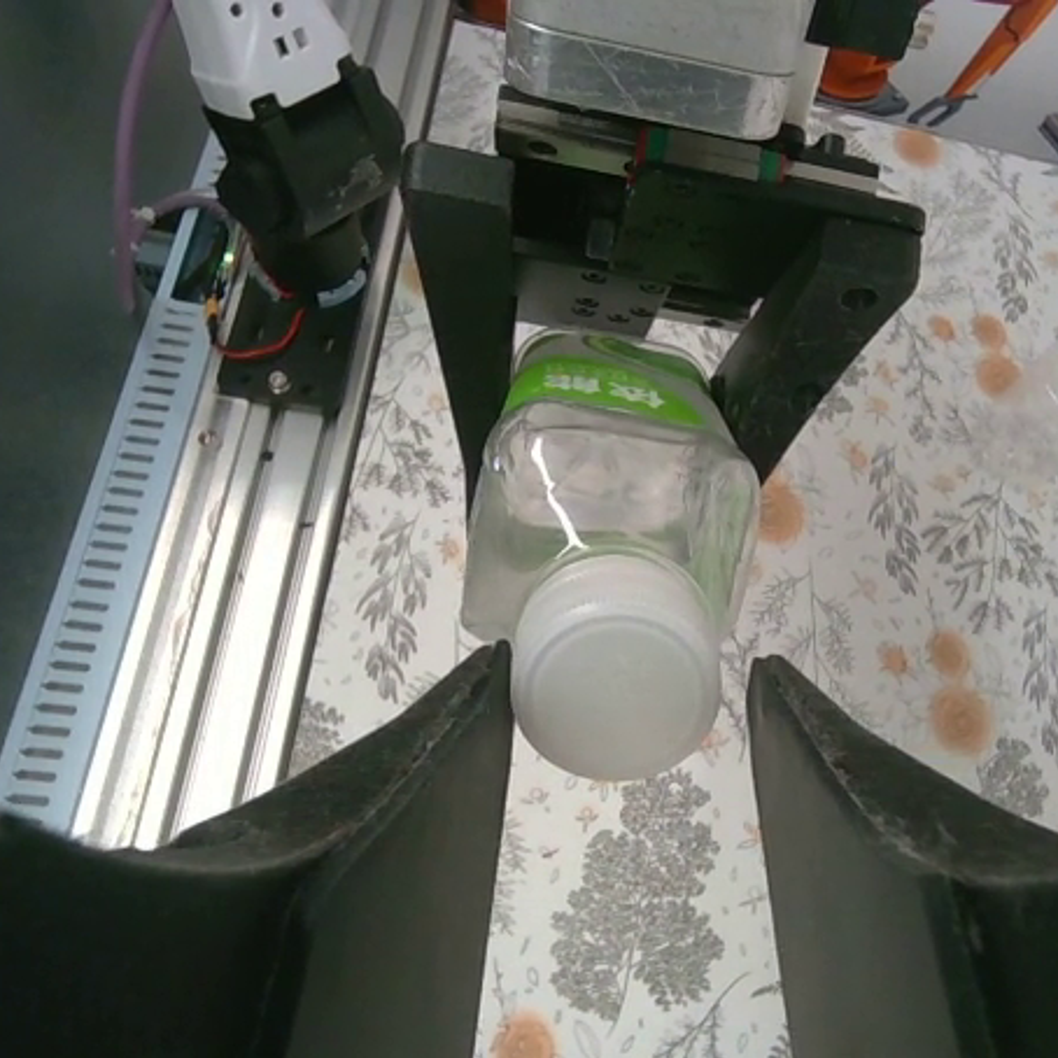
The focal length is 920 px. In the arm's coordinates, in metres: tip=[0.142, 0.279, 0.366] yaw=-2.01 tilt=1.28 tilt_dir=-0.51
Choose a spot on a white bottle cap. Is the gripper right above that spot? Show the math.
White bottle cap: at (618, 639)
Where the gripper would land: (630, 673)
Error right in the picture ≈ -0.005 m
Error up in the picture ≈ 0.001 m
Picture right, in the arm's axes = (cos(yaw), sin(yaw)) = (cos(-2.01), sin(-2.01)) = (-0.425, -0.905)
Picture up, in the arm's axes = (-sin(yaw), cos(yaw)) = (0.905, -0.425)
Move = error right · picture right + error up · picture up = -0.005 · (-0.425, -0.905) + 0.001 · (0.905, -0.425) = (0.003, 0.004) m
Goal = tip + move = (0.142, 0.279) + (0.003, 0.004) = (0.145, 0.283) m
Length of the move = √(0.003² + 0.004²) = 0.005 m
Lined up (within 0.02 m)? 0.005 < 0.02, so yes
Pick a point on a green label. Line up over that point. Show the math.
Green label: at (555, 378)
Where the gripper would land: (630, 673)
Error right in the picture ≈ -0.011 m
Error up in the picture ≈ 0.069 m
Picture right, in the arm's axes = (cos(yaw), sin(yaw)) = (cos(-2.01), sin(-2.01)) = (-0.425, -0.905)
Picture up, in the arm's axes = (-sin(yaw), cos(yaw)) = (0.905, -0.425)
Move = error right · picture right + error up · picture up = -0.011 · (-0.425, -0.905) + 0.069 · (0.905, -0.425) = (0.067, -0.019) m
Goal = tip + move = (0.142, 0.279) + (0.067, -0.019) = (0.209, 0.260) m
Length of the move = √(0.067² + (-0.019)²) = 0.070 m
Already lined up (within 0.02 m)? 0.070 ≥ 0.02, so no
